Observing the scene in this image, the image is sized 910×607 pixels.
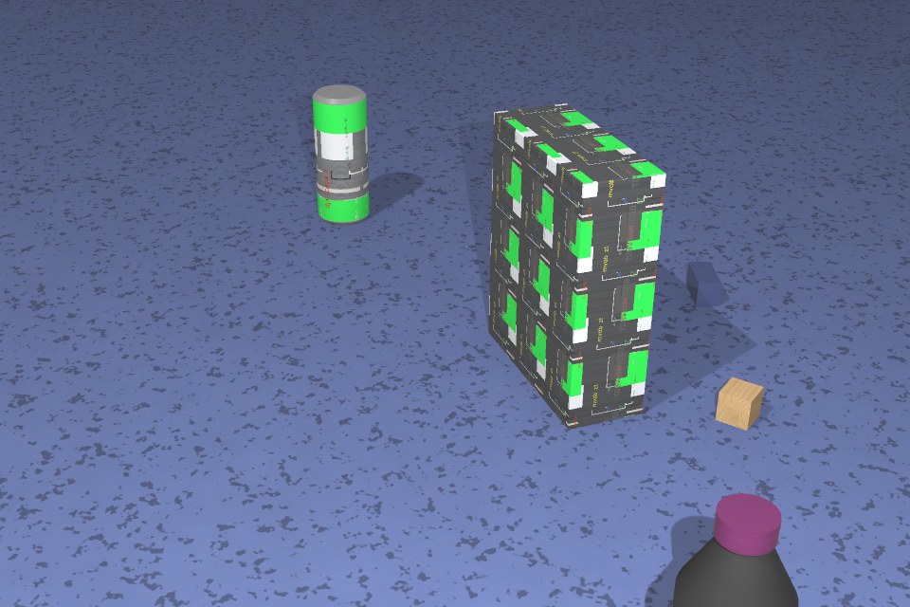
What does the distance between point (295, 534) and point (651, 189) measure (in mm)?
337

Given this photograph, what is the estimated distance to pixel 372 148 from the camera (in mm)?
1415

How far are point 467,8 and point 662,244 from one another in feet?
3.099

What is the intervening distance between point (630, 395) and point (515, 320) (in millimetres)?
117

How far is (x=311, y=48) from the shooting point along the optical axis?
1.780 m

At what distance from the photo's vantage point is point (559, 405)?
2.959ft

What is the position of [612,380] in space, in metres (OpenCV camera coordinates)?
(0.118, 0.058, 0.889)

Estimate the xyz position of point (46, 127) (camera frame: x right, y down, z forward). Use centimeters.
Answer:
(-50.4, -21.7, 146.8)

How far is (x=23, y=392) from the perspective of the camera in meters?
0.935

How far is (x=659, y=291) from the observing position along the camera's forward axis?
1.096 meters

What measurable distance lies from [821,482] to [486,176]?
609 mm

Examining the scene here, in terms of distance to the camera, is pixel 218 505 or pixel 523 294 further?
pixel 523 294

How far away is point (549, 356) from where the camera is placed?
906 millimetres

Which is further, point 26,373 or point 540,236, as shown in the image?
point 26,373

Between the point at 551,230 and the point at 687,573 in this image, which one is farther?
the point at 551,230

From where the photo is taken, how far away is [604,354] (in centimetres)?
87.4

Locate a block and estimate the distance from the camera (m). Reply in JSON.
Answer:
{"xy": [703, 284], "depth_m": 1.060}

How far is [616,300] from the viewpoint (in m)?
0.856

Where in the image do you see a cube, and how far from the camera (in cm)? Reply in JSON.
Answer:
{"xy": [739, 403], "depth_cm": 89.1}
